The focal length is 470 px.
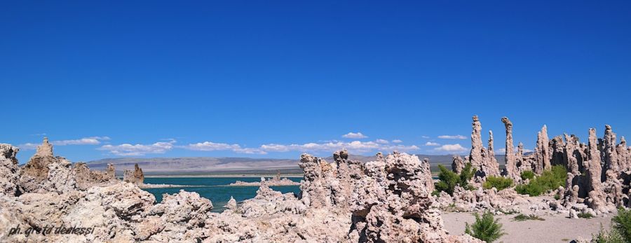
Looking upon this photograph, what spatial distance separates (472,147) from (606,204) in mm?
20133

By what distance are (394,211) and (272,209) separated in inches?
443

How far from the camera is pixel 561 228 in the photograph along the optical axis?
16.2 m

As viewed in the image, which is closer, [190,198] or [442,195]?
[190,198]

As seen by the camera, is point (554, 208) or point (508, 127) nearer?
point (554, 208)

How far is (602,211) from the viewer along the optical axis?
62.4ft

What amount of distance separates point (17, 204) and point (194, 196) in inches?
96.7

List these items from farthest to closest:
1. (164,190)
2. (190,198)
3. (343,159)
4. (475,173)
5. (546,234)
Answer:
(164,190), (475,173), (343,159), (546,234), (190,198)

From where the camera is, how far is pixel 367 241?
556cm

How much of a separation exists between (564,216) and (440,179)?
15.4 m

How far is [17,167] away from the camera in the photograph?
7750 mm

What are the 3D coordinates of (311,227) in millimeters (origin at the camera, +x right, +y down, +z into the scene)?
(-62, 1691, 7465)

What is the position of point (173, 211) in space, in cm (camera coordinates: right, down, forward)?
(-183, 116, 604)

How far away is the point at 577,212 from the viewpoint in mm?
19469

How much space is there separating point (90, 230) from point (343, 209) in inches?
280

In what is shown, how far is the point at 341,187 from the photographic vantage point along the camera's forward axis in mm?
15953

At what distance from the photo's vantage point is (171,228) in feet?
19.4

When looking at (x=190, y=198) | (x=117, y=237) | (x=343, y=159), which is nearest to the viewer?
(x=117, y=237)

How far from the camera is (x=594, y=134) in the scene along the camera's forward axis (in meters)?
33.6

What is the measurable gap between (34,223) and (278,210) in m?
11.9

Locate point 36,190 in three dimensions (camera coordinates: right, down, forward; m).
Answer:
(-5.26, 1.31, 8.80)

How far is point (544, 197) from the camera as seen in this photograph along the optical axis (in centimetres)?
2919

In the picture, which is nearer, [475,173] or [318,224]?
[318,224]
